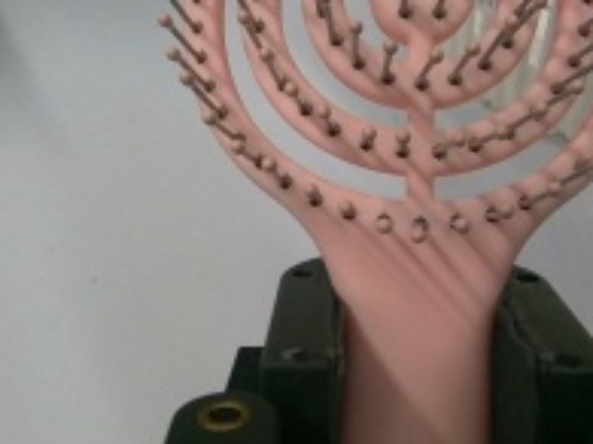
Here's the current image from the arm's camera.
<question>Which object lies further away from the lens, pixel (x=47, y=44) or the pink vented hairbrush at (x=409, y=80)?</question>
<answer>Pixel (x=47, y=44) is the more distant one.</answer>
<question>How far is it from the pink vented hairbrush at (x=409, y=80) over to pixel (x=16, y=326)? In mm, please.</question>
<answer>It's about 182 mm.</answer>
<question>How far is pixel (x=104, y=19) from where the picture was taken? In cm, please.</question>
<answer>About 31.1 cm.</answer>
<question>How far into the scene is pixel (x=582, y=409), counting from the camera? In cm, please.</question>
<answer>6.8 cm or so.</answer>
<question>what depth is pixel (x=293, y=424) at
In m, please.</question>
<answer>0.073 m from the camera.</answer>
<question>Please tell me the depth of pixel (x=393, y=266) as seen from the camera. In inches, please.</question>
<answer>That's 3.3 in.</answer>
